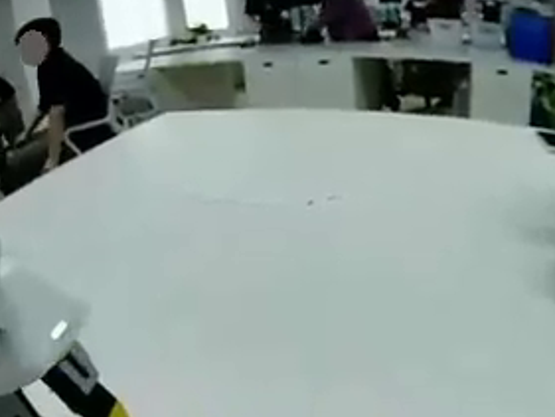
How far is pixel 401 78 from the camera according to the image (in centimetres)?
272.8

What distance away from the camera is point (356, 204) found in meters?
0.605

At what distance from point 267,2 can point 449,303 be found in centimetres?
339.4

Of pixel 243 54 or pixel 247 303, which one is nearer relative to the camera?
pixel 247 303

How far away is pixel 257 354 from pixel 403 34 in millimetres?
3243

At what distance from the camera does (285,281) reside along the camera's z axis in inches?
17.95

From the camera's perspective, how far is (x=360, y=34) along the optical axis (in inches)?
117.21

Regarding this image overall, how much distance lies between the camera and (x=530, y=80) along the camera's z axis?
80.99 inches

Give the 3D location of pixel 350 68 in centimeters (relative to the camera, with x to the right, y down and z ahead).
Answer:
(45.7, -86.5, 244.7)

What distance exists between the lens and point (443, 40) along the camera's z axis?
8.802 feet

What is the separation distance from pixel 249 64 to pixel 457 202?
2332mm

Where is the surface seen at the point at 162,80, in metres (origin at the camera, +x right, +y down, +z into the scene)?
(-0.875, -1.008, 3.051)

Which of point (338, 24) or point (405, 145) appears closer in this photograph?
point (405, 145)

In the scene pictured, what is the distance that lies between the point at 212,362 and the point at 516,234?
1.371 ft

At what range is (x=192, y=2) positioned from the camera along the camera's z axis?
15.536 ft

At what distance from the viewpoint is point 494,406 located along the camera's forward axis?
27.7 cm

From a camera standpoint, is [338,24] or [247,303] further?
[338,24]

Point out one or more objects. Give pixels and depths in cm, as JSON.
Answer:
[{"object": "large white oval meeting table", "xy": [441, 299], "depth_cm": 40.2}]
